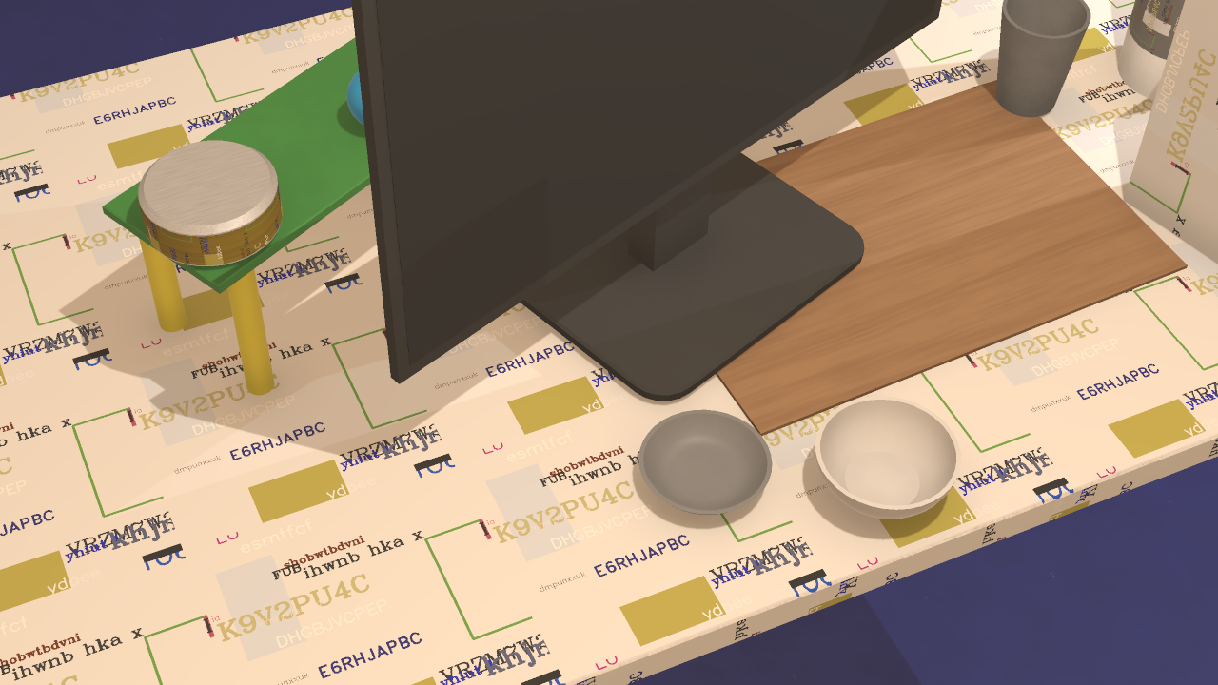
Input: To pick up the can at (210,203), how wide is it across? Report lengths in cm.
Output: 8.3 cm
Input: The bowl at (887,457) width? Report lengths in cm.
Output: 9.0 cm
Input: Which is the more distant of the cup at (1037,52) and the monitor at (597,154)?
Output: The cup
